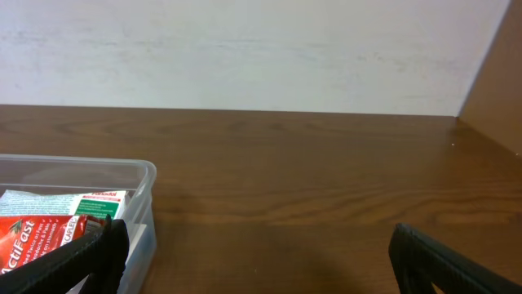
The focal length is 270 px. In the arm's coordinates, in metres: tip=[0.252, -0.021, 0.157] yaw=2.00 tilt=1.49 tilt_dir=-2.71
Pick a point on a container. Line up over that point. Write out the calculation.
Container: pixel (42, 175)
Where the gripper would land: below the picture
Error right in the picture: about -0.210 m
Error up in the picture: about 0.139 m
Picture right, in the arm's axes = (cos(yaw), sin(yaw)) = (cos(2.00), sin(2.00)) = (-0.416, 0.909)
Picture up, in the arm's axes = (-sin(yaw), cos(yaw)) = (-0.909, -0.416)
Move = error right * picture right + error up * picture up = -0.210 * (-0.416, 0.909) + 0.139 * (-0.909, -0.416) = (-0.039, -0.249) m
Goal = tip + move = (0.252, -0.021) + (-0.039, -0.249) = (0.213, -0.270) m
Distance to move = sqrt((-0.039)^2 + (-0.249)^2) = 0.252 m
Lined up already (within 0.02 m)? 0.252 >= 0.02, so no
